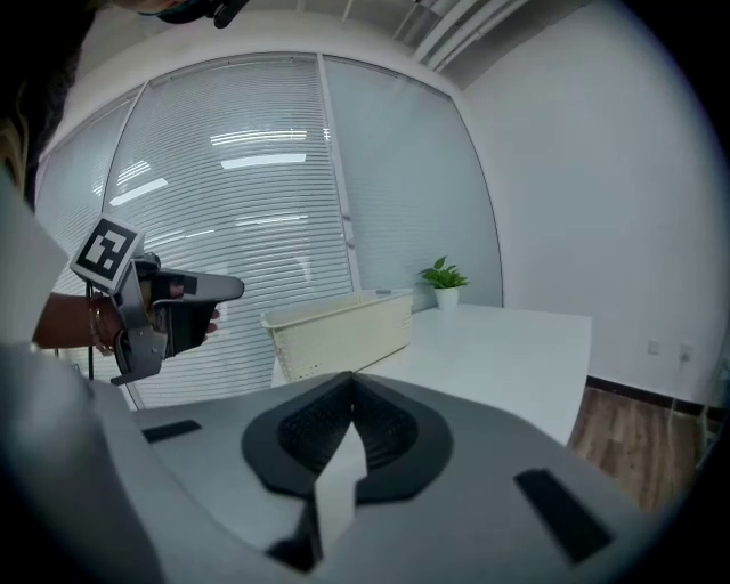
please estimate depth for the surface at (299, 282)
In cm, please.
58.0

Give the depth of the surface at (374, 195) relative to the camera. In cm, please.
65.8

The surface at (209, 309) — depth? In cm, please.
17.5

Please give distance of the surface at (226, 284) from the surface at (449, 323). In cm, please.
58.3

